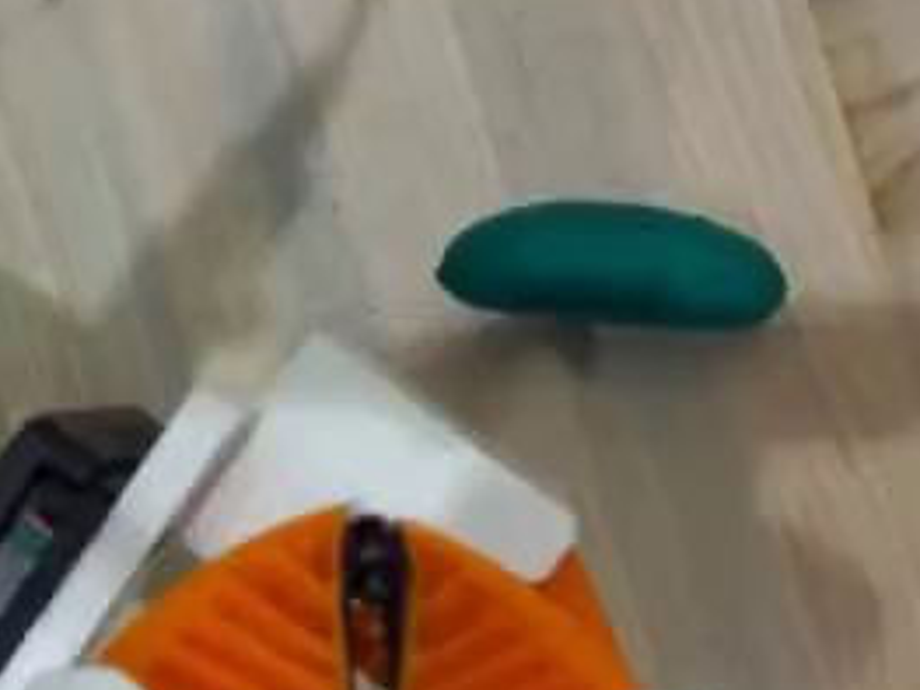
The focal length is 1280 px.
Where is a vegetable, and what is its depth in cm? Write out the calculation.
Position in the image: (617, 267)
Opposite edges: (444, 247), (786, 278)
Apparent size = sqrt((786 - 444)**2 + (278 - 247)**2) = 343 px
Physical size ~ 9.0 cm
Distance = focal length * physical size / apparent size = 1280 * 9.0 / 343 = 33.6 cm
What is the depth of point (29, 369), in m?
0.40
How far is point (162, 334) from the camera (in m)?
0.39
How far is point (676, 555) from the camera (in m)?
0.37
